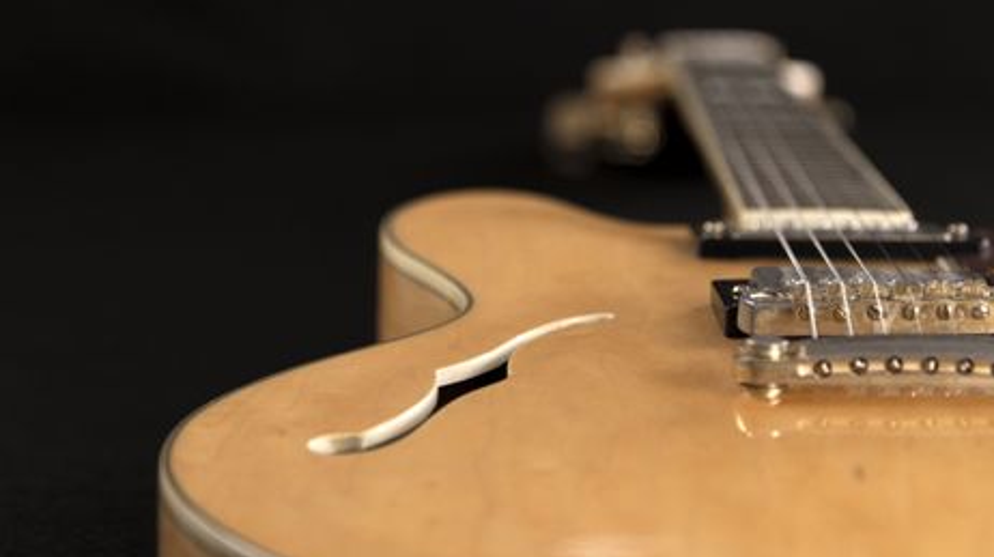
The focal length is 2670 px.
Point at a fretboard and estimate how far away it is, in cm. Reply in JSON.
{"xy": [779, 153], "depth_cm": 95.4}
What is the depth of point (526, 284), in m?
0.799
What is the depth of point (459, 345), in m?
0.737
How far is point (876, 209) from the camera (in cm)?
86.9
